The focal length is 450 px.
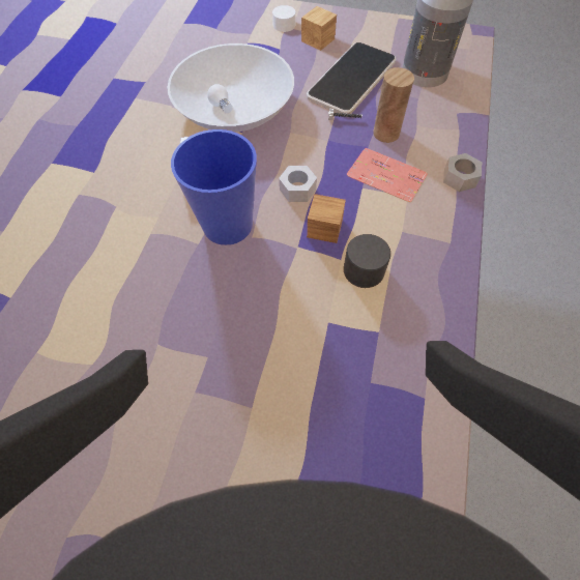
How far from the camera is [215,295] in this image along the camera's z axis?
47.2cm

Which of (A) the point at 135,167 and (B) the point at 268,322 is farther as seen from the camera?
(A) the point at 135,167

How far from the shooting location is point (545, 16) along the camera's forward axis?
1781mm

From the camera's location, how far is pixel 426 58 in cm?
59.5

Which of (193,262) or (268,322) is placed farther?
(193,262)

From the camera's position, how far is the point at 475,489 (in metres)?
0.95

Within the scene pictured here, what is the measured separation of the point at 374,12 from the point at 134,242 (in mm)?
544

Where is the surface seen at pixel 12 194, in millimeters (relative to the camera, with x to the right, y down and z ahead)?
(-336, -116, 542)

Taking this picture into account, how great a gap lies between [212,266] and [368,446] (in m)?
0.24

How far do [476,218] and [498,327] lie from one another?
71.0cm

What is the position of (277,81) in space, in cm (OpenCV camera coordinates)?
(-1.8, -28.4, 60.8)

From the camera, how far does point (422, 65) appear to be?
60.5 cm

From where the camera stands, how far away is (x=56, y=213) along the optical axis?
1.729ft

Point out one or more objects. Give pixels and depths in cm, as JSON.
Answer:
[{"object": "nut", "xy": [297, 177], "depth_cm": 54.0}, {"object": "block", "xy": [325, 219], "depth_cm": 47.6}, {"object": "card", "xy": [387, 174], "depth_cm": 55.1}, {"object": "cylinder", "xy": [367, 260], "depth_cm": 44.7}, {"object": "bolt", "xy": [342, 114], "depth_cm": 59.1}, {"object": "cup", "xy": [216, 171], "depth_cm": 48.5}]

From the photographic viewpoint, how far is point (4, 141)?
1.923 ft

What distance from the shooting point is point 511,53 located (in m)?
1.67

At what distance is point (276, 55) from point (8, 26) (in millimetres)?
454
